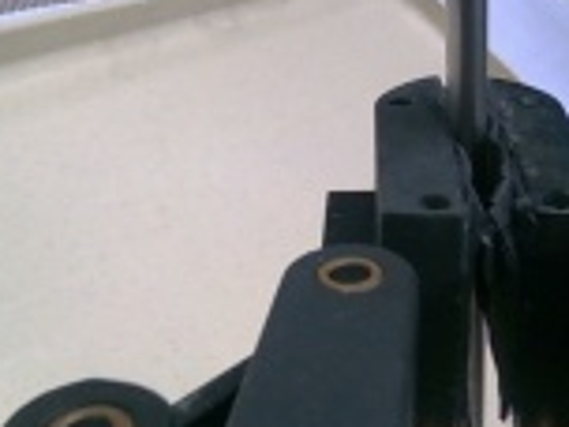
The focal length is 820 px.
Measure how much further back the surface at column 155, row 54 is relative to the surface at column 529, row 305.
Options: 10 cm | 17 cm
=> 17 cm
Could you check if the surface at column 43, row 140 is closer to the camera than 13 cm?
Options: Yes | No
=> No
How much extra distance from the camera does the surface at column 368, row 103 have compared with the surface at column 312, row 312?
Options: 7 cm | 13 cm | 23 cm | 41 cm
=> 23 cm
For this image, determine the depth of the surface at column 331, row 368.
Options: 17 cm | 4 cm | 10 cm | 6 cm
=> 6 cm
